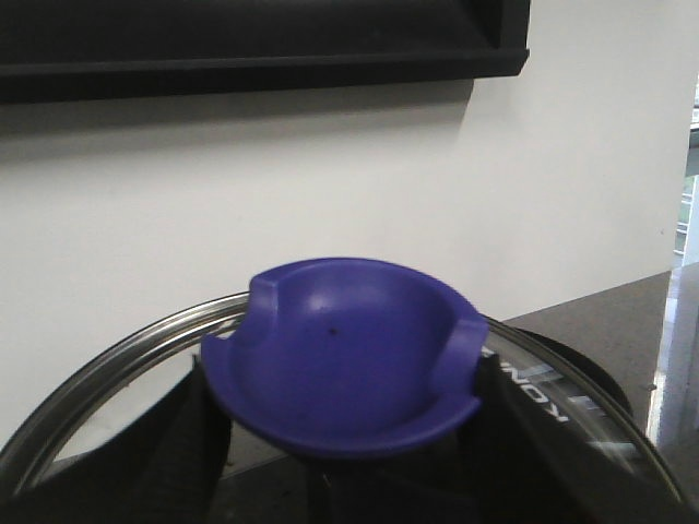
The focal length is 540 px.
Question: What's the distance to the point at column 209, row 394 from the camera position? [cm] Digits only.
Answer: 10.5

Question: what's the gap in depth from the point at column 338, row 459 to the point at column 494, row 335
[cm] Digits only.
Answer: 10.7

Question: Could you check which is nearer to the camera, the point at column 35, row 304 or the point at column 338, row 471?
Answer: point at column 338, row 471

Question: The point at column 154, row 275 is how far from the camera? [cm] Digits only.
Answer: 46.7

Question: From where this photo was taken, how far away is the point at column 404, row 209? [cm] Digits only.
Answer: 56.7

